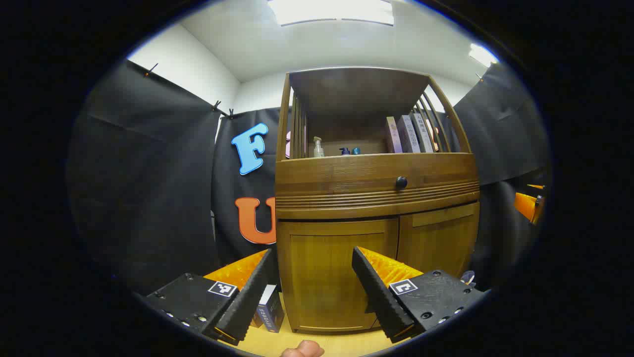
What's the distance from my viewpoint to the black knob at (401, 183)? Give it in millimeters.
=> Approx. 295 millimeters
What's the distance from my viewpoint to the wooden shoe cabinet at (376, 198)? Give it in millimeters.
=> Approx. 308 millimeters
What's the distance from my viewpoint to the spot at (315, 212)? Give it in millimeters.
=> Approx. 315 millimeters
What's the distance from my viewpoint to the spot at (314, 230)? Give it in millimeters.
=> Approx. 312 millimeters
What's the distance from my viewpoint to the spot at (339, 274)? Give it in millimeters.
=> Approx. 295 millimeters
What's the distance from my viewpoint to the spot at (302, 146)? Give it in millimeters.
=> Approx. 624 millimeters
